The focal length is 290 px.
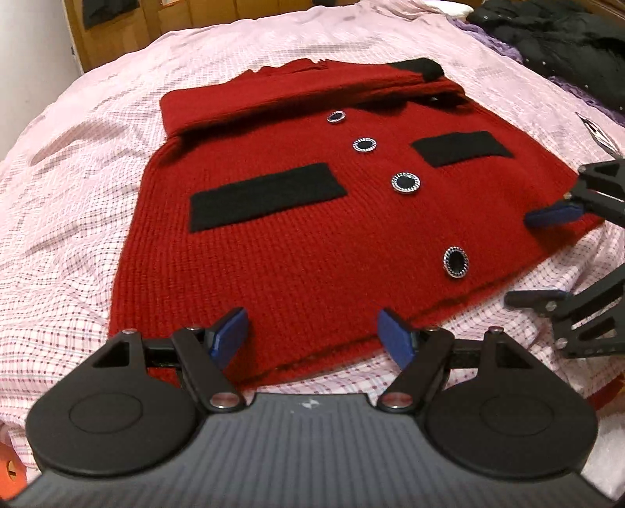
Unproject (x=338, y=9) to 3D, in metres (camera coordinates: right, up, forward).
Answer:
(0.125, 1.258, 1.156)

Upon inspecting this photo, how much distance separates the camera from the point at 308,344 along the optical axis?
15.1cm

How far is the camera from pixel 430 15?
2.548 feet

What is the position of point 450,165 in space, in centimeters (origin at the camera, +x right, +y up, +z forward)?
(12.0, 7.3, 23.1)

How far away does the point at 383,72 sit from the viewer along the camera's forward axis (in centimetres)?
34.7

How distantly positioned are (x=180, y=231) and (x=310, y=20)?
1214 mm

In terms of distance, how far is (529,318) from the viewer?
163 mm

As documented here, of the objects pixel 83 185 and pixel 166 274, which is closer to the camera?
pixel 166 274

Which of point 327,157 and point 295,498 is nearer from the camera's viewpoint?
point 295,498

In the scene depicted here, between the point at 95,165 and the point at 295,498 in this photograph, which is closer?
the point at 295,498

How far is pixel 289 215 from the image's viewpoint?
0.20 meters

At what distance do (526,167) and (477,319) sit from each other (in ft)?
0.59

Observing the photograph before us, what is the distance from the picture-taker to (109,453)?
3.5 cm

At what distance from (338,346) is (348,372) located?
0.02 meters

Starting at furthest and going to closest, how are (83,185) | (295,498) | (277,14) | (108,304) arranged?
1. (277,14)
2. (83,185)
3. (108,304)
4. (295,498)

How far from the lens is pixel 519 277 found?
18.4 centimetres

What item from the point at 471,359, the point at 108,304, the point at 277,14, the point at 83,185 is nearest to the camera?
the point at 471,359

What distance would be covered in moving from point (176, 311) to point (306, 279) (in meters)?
0.08

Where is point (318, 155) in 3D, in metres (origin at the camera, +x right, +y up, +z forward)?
(0.003, 0.084, 0.256)

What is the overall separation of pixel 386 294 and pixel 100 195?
0.29m

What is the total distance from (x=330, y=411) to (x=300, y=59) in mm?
521

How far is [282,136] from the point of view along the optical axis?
0.931ft

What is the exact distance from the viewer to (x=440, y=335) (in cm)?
9.7
